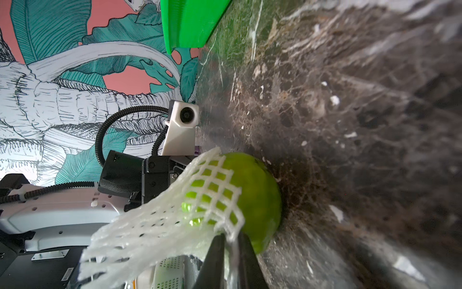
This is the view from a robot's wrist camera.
the green basket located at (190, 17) offset from the gripper tips along pointing direction: 266 millimetres.
gripper line-up move for the green basket: 66 millimetres to the left / 149 millimetres up.
